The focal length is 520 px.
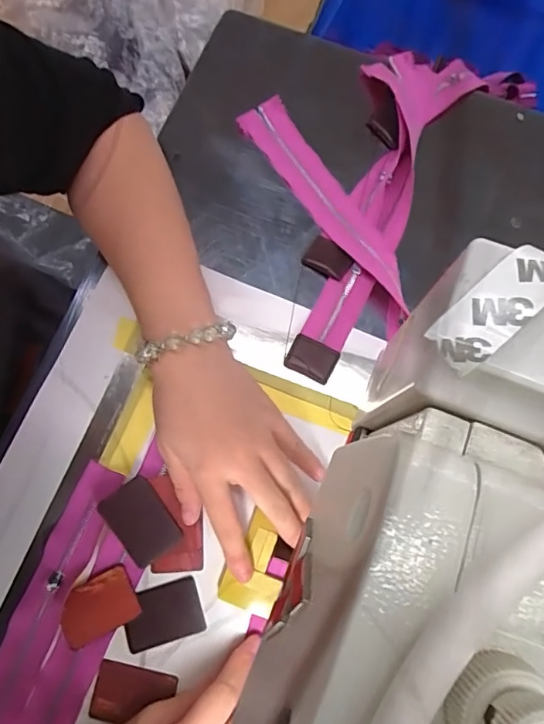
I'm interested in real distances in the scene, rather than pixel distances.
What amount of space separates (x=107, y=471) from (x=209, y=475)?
0.092 metres

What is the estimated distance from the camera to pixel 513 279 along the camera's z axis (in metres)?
0.127

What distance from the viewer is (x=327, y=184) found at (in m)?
0.412

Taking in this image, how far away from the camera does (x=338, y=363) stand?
1.232 feet

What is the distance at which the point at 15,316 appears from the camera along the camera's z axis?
526 mm

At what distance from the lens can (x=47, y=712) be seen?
33.4 cm

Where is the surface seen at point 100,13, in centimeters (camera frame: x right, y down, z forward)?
(-17.7, -35.8, 53.0)

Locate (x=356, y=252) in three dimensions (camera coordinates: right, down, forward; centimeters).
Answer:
(6.4, -8.3, 38.9)

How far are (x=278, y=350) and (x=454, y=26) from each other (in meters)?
0.642

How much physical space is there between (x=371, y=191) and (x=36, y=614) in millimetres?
389

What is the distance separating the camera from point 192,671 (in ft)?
1.101

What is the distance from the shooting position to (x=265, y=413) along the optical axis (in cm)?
34.0

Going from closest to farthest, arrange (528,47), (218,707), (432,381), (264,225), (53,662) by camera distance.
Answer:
(432,381) → (218,707) → (53,662) → (264,225) → (528,47)

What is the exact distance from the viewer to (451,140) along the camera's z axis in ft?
1.397

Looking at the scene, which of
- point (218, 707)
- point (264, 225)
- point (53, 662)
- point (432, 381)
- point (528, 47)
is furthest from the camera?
point (528, 47)

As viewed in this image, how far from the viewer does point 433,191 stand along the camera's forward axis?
0.425 meters

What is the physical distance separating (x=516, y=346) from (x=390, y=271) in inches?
10.54

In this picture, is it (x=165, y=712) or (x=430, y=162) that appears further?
(x=430, y=162)

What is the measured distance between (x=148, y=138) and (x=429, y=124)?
23.0cm

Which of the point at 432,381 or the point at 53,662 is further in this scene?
the point at 53,662

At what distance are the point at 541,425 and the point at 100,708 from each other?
0.337 m

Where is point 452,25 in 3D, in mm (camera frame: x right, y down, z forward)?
(257, -481, 736)

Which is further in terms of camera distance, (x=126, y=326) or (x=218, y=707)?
(x=126, y=326)
